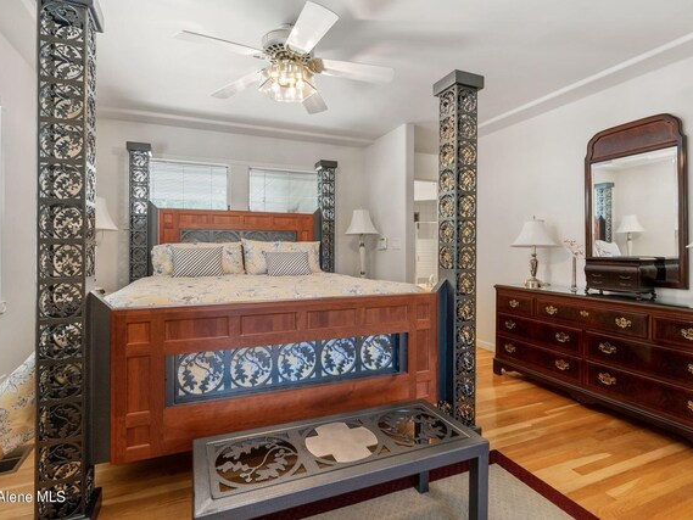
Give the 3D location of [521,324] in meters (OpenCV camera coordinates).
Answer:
(1.58, 0.58, 3.22)

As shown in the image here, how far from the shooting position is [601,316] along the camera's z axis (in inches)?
104

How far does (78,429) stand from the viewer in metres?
1.40

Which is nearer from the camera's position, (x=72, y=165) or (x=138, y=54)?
(x=72, y=165)

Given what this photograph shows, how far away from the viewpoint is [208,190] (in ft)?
13.5

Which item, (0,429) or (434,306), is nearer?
(0,429)

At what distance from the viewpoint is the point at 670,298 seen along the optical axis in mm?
2623

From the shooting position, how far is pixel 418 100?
11.1 ft

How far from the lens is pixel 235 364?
67.8 inches

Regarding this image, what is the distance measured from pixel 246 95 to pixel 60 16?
6.31ft

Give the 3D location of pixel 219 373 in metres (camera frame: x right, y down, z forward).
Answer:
(-0.63, 0.56, 1.70)

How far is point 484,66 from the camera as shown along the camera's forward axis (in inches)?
109

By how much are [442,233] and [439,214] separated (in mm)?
133

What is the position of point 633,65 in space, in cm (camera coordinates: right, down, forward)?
(213, -145, 268)

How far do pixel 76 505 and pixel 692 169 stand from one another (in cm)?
411

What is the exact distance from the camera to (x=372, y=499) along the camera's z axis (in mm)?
1722

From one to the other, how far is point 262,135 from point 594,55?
3287 mm

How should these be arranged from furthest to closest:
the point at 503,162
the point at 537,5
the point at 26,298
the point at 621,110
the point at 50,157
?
1. the point at 503,162
2. the point at 621,110
3. the point at 26,298
4. the point at 537,5
5. the point at 50,157

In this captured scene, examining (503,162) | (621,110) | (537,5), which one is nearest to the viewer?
(537,5)

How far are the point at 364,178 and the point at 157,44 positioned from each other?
2991 mm

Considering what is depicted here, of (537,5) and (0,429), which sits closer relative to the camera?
(0,429)

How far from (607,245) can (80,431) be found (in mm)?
3785

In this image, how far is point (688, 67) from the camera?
8.47 ft
